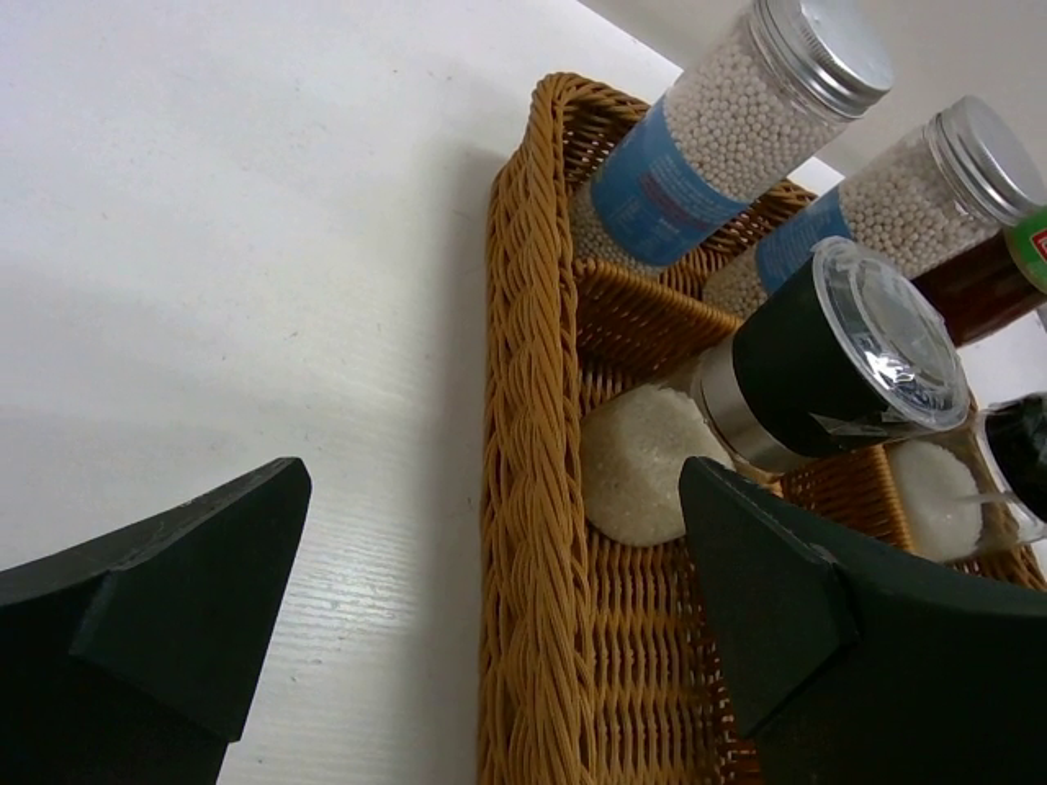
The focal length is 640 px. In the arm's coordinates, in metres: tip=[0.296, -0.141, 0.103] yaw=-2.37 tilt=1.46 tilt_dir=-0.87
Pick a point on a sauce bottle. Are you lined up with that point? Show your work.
Sauce bottle: at (990, 285)
Spot straight below the gripper: (361, 572)
Gap right in the picture ≈ 0.245 m
Gap up in the picture ≈ 0.138 m
Picture right, in the arm's axes = (cos(yaw), sin(yaw)) = (cos(-2.37), sin(-2.37)) = (-0.717, -0.697)
Picture up, in the arm's axes = (-sin(yaw), cos(yaw)) = (0.697, -0.717)
Move = gap right * picture right + gap up * picture up = 0.245 * (-0.717, -0.697) + 0.138 * (0.697, -0.717) = (-0.079, -0.270) m
Goal = tip + move = (0.296, -0.141) + (-0.079, -0.270) = (0.217, -0.411) m
Distance to move = sqrt((-0.079)^2 + (-0.270)^2) = 0.281 m
Lined up (within 0.02 m)? 0.281 >= 0.02, so no
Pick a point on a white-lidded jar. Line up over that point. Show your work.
White-lidded jar: at (797, 69)
Spot straight below the gripper: (361, 572)
Gap right in the picture ≈ 0.081 m
Gap up in the picture ≈ 0.142 m
Picture right, in the arm's axes = (cos(yaw), sin(yaw)) = (cos(-2.37), sin(-2.37)) = (-0.717, -0.697)
Picture up, in the arm's axes = (-sin(yaw), cos(yaw)) = (0.697, -0.717)
Move = gap right * picture right + gap up * picture up = 0.081 * (-0.717, -0.697) + 0.142 * (0.697, -0.717) = (0.041, -0.158) m
Goal = tip + move = (0.296, -0.141) + (0.041, -0.158) = (0.337, -0.299) m
Distance to move = sqrt(0.041^2 + (-0.158)^2) = 0.163 m
Lined up already (within 0.02 m)? 0.163 >= 0.02, so no
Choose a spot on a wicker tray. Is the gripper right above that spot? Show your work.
Wicker tray: at (583, 666)
Spot straight below the gripper: (361, 572)
Gap right in the picture ≈ 0.046 m
Gap up in the picture ≈ -0.035 m
Picture right, in the arm's axes = (cos(yaw), sin(yaw)) = (cos(-2.37), sin(-2.37)) = (-0.717, -0.697)
Picture up, in the arm's axes = (-sin(yaw), cos(yaw)) = (0.697, -0.717)
Move = gap right * picture right + gap up * picture up = 0.046 * (-0.717, -0.697) + (-0.035) * (0.697, -0.717) = (-0.057, -0.007) m
Goal = tip + move = (0.296, -0.141) + (-0.057, -0.007) = (0.239, -0.148) m
Distance to move = sqrt((-0.057)^2 + (-0.007)^2) = 0.057 m
Lined up (within 0.02 m)? 0.057 >= 0.02, so no
